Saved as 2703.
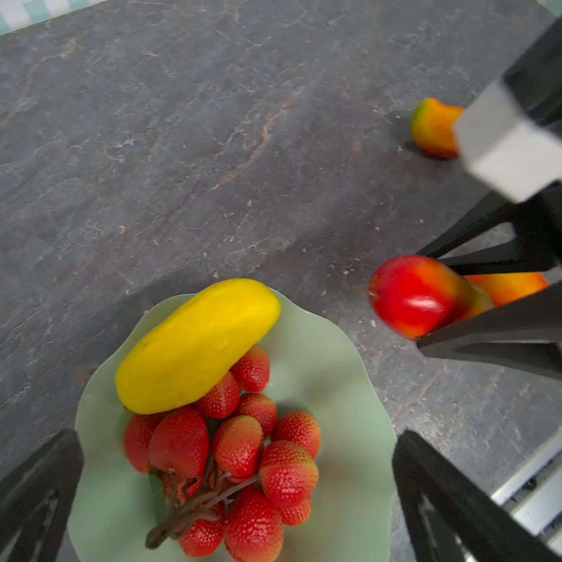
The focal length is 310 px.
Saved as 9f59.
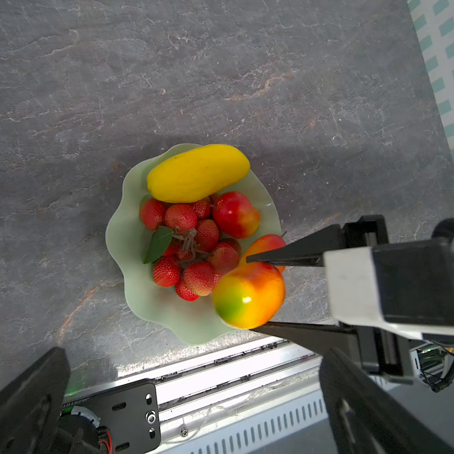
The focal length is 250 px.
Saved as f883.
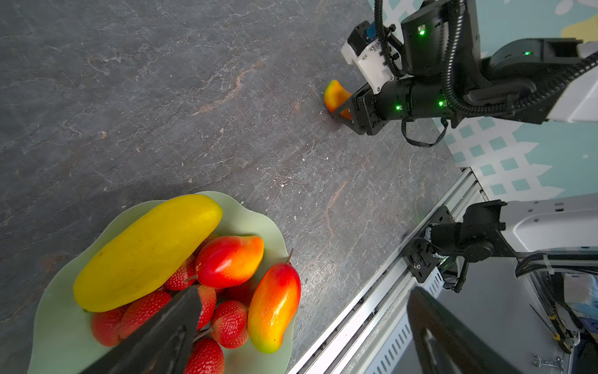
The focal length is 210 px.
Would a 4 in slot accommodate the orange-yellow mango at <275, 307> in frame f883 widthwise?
Yes

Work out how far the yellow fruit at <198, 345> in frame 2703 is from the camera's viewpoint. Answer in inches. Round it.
About 8 in.

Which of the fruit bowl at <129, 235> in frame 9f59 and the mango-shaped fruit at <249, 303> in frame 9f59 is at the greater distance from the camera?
the fruit bowl

